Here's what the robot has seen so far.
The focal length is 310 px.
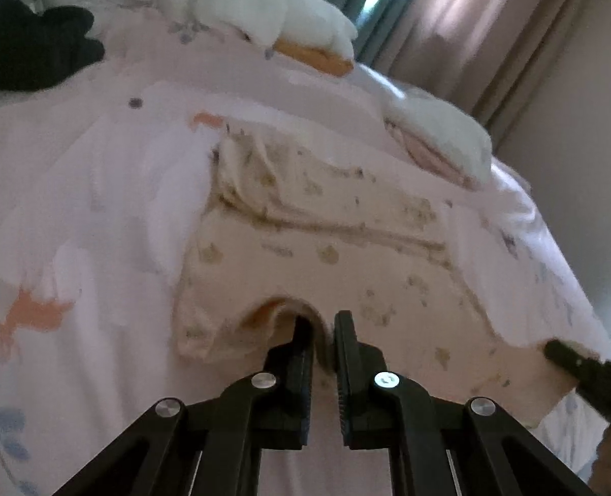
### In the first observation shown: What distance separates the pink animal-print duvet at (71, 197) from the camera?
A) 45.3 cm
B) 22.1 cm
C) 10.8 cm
B)

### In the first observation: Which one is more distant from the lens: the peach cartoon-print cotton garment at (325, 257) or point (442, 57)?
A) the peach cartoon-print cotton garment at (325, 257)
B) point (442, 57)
B)

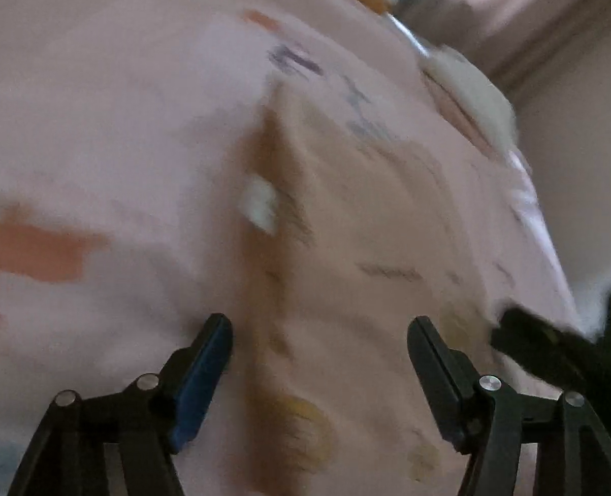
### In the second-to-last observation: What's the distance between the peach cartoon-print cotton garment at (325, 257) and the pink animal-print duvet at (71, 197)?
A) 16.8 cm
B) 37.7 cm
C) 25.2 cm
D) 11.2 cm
C)

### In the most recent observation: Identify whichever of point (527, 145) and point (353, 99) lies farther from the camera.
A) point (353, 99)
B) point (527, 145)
B)

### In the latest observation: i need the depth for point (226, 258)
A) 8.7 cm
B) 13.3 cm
B)

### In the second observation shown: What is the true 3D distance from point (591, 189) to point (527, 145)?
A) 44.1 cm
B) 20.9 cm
A)

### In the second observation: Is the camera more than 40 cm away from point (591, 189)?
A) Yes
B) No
A)

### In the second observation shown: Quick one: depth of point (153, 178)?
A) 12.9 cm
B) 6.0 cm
A)

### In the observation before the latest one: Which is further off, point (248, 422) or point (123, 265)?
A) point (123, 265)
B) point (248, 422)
A)

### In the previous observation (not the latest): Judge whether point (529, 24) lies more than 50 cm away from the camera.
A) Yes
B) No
A)

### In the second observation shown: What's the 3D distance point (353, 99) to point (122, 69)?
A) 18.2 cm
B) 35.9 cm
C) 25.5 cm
C)

